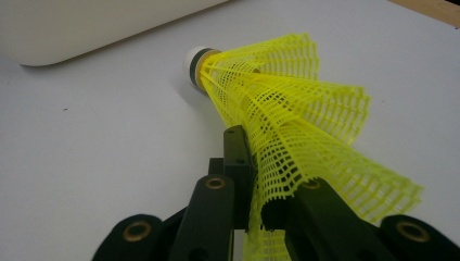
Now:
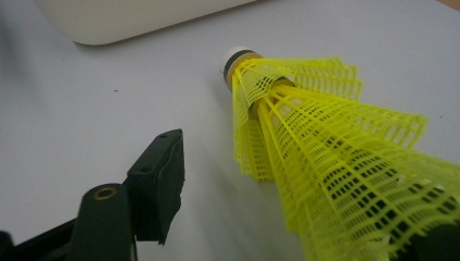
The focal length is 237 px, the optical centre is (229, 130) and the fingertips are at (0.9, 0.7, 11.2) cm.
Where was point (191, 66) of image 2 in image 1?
[152, 74]
